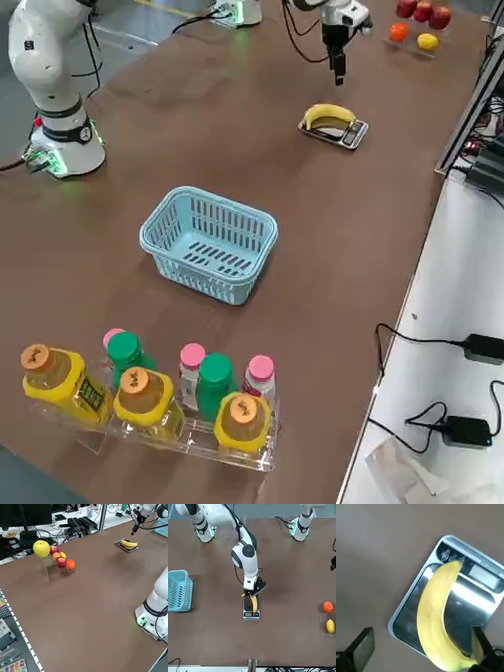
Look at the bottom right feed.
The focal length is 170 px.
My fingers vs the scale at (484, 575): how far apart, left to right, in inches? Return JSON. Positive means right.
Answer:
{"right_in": 3.8}
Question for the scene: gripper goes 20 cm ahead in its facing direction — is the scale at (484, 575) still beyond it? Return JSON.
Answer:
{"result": false}
